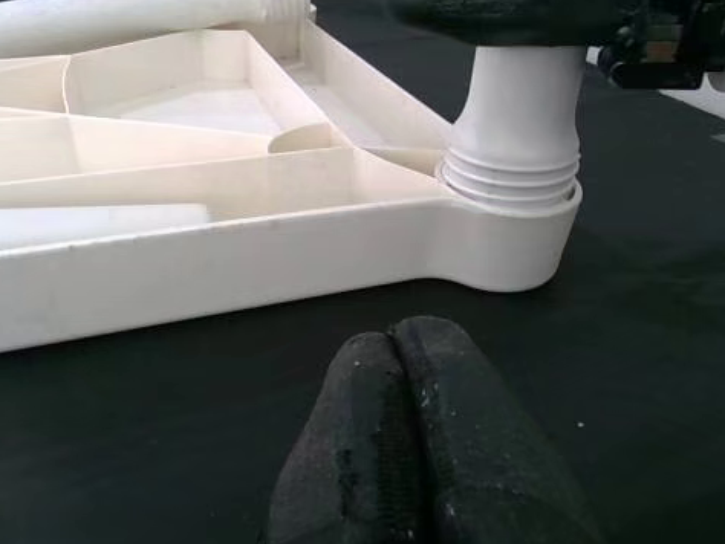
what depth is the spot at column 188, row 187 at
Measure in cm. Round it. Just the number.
23
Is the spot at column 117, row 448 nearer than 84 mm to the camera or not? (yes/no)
No.
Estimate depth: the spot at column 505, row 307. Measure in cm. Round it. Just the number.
23
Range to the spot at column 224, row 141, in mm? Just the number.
249
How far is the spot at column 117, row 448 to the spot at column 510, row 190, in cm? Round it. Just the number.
15
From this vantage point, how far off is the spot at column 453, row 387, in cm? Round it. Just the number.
7
